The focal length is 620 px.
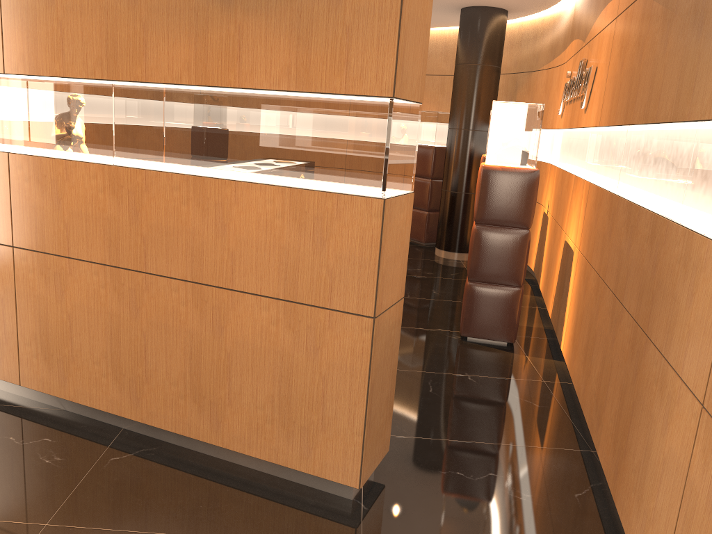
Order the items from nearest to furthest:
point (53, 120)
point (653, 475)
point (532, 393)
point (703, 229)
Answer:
point (703, 229)
point (653, 475)
point (53, 120)
point (532, 393)

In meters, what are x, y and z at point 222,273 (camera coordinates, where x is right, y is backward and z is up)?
(-0.63, -2.91, -0.03)

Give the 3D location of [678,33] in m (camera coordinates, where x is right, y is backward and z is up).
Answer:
(1.46, -2.79, 1.06)

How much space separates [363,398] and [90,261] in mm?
1620

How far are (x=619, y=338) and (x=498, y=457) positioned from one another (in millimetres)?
931

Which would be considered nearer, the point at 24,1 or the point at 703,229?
the point at 703,229

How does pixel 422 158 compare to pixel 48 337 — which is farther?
pixel 422 158

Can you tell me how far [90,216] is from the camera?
10.4 ft

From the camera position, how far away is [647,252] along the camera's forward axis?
285cm

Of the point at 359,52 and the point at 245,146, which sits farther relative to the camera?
the point at 245,146

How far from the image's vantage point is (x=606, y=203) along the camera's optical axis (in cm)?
389

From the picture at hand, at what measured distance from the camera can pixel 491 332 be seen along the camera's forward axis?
5.21 m

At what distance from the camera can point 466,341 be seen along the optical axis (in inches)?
208

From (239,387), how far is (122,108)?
1.46 meters

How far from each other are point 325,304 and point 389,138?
2.54ft

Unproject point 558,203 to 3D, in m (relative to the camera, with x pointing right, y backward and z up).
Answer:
(2.03, -6.18, 0.64)

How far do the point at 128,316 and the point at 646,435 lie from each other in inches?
98.4

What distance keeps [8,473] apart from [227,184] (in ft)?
5.68

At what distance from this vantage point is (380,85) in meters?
2.46

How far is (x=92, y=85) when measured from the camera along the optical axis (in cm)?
301

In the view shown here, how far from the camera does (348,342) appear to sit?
2.73 meters

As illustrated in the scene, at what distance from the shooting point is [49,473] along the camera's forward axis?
2.95 meters

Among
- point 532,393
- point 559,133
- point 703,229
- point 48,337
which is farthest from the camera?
point 559,133
